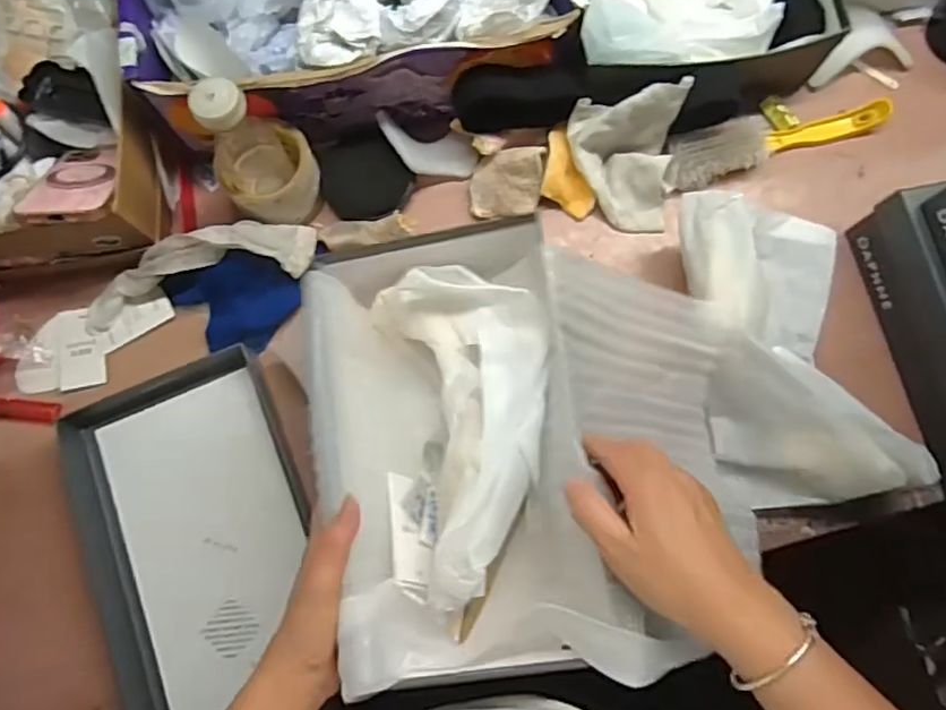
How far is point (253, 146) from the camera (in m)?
0.56
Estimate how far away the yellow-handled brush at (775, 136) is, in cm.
68.0
